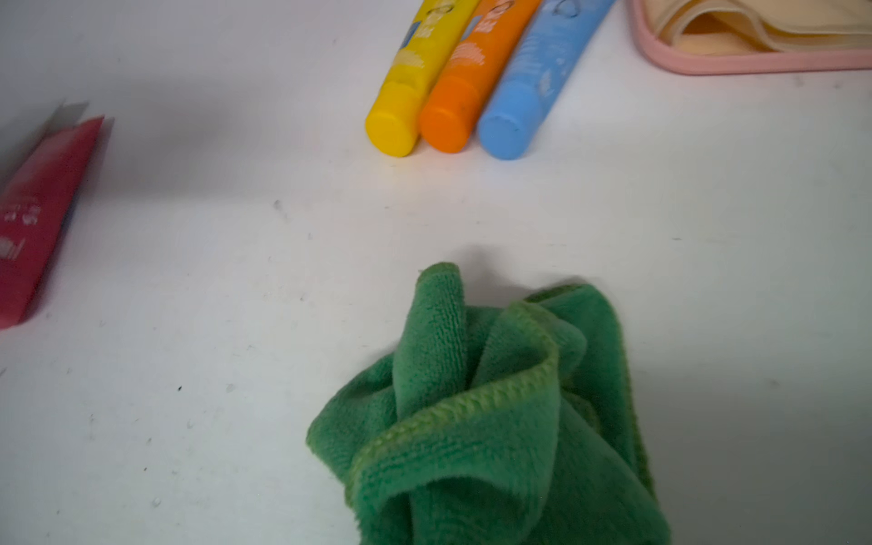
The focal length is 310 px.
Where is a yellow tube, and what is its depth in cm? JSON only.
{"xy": [437, 27], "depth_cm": 15.0}
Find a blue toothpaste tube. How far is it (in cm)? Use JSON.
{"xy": [561, 29], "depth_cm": 13.9}
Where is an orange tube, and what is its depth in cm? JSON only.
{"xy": [477, 63], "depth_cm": 13.9}
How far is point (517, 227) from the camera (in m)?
0.136
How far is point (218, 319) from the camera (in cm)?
14.4
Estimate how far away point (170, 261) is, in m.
0.156
